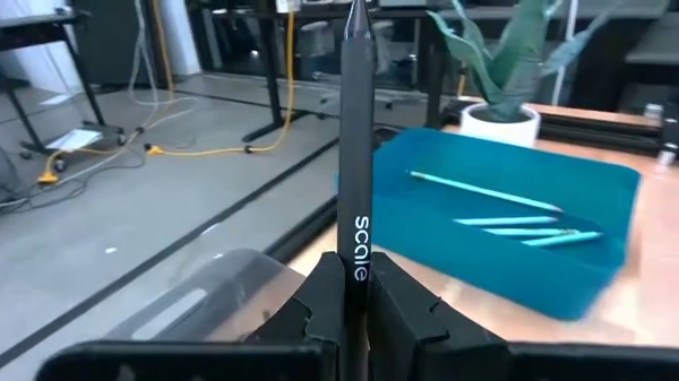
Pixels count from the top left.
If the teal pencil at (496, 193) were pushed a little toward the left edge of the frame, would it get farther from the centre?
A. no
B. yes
A.
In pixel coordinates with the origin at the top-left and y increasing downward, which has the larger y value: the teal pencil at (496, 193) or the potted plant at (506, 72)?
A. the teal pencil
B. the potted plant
A.
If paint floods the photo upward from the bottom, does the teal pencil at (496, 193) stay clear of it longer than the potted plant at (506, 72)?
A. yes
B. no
B.
